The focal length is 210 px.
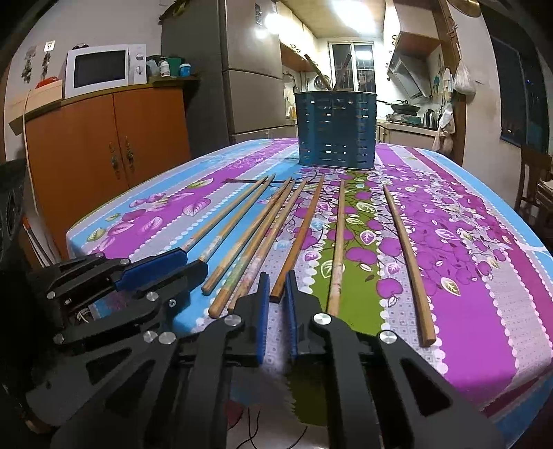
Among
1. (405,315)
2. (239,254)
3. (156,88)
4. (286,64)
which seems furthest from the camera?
(286,64)

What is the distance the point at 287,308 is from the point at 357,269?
0.189 feet

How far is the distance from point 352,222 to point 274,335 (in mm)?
132

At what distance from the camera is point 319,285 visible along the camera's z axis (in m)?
0.129

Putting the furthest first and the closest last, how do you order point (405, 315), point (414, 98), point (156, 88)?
point (414, 98), point (156, 88), point (405, 315)

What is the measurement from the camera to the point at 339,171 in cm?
33.9

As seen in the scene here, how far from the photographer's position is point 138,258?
0.549 feet

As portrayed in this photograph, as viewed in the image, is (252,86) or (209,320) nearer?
(209,320)

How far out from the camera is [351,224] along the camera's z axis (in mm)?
190

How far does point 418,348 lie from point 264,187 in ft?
0.839

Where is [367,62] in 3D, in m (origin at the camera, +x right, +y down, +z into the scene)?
(1.507, -2.789, 2.510)

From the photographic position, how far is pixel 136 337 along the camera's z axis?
0.065 m

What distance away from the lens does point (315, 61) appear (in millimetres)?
2454

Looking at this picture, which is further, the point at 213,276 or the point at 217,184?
the point at 217,184

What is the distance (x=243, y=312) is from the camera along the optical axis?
8.8 cm

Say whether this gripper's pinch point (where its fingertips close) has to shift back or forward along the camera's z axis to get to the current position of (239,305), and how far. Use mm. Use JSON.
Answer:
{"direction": "back", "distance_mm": 36}

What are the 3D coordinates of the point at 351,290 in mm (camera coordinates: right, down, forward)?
(46, 39, 123)

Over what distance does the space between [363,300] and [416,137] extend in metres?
1.773

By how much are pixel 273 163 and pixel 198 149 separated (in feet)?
2.864

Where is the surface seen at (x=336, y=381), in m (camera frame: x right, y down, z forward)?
(0.017, 0.045, 0.049)

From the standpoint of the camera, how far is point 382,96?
8.796 feet

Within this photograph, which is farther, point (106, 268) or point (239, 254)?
point (239, 254)

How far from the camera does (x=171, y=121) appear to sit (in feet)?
2.819

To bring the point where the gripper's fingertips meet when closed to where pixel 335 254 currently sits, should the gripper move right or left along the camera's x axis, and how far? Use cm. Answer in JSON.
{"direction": "right", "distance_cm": 4.1}

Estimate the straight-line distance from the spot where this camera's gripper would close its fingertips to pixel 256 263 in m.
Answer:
0.027

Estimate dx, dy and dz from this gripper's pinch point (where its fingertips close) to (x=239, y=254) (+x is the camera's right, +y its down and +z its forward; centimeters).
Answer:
(-3.1, -1.6, 3.5)

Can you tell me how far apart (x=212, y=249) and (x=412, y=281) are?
153mm
